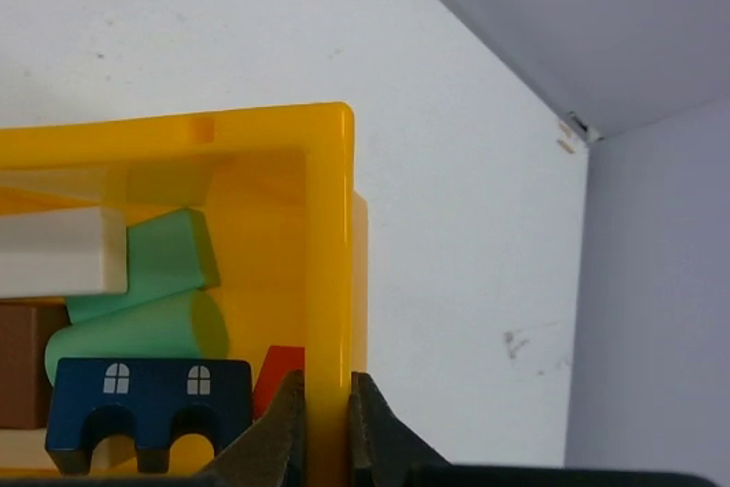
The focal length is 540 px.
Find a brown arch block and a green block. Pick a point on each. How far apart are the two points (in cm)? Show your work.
Brown arch block: at (17, 329), depth ≈ 17.9 cm
Green block: at (169, 254), depth ≈ 18.3 cm
Gap across the image ≈ 5.6 cm
Depth gap = 18.3 - 17.9 = 0.4 cm
Total distance = √(gap across the image² + depth gap²) = √(5.6² + 0.4²) = 5.6 cm
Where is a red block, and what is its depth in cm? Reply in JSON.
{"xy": [283, 358], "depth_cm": 17.7}
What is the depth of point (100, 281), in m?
0.174
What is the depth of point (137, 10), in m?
0.264
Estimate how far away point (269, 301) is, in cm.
18.7
